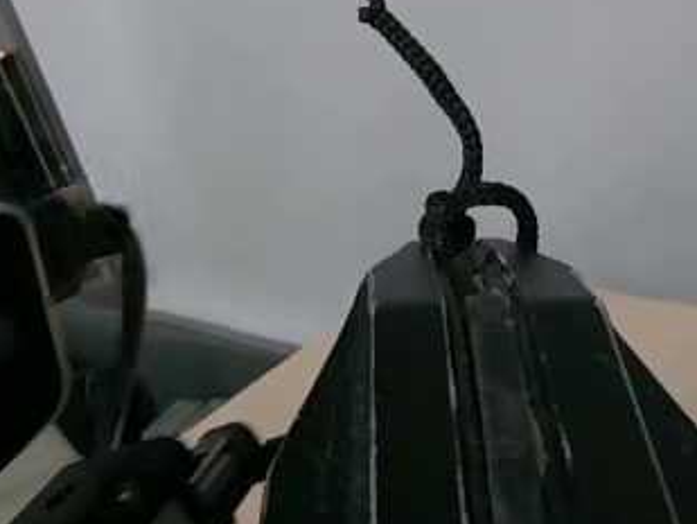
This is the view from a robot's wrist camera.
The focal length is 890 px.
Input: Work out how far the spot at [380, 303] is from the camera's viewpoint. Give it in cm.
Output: ~7.8 cm.
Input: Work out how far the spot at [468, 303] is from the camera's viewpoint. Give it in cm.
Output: ~7.9 cm.
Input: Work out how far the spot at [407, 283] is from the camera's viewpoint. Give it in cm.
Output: ~8.3 cm.
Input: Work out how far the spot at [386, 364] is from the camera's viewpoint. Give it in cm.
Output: ~7.1 cm.
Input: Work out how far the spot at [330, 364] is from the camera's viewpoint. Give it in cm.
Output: ~7.7 cm.
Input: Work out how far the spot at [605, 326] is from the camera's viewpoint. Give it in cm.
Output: ~7.5 cm.
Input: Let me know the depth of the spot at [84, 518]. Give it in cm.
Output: ~15.6 cm.
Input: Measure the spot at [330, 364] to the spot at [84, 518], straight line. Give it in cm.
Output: ~9.7 cm.
